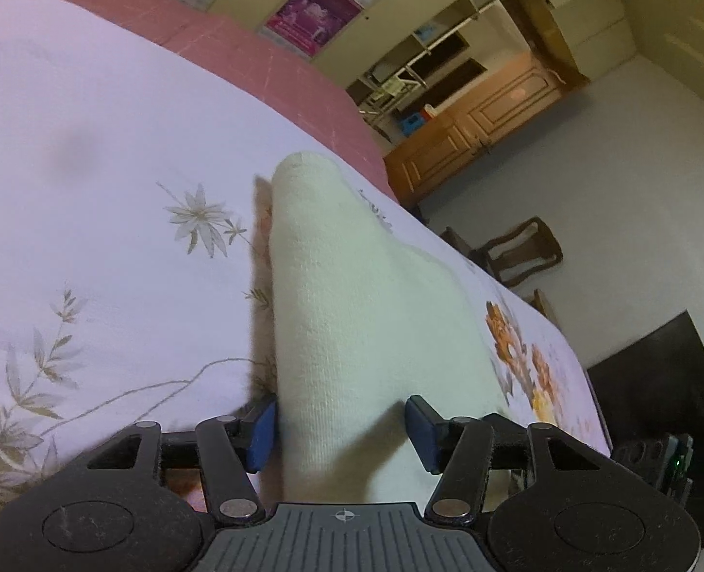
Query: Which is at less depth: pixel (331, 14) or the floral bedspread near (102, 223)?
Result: The floral bedspread near (102, 223) sits closer.
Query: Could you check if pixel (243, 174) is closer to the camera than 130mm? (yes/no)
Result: No.
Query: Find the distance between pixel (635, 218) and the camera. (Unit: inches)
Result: It's about 70.2in away.
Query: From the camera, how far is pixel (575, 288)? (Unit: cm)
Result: Close to 201.9cm.
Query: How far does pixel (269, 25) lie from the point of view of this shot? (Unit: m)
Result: It's about 1.709m away.
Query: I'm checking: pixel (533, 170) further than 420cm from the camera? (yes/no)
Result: No.
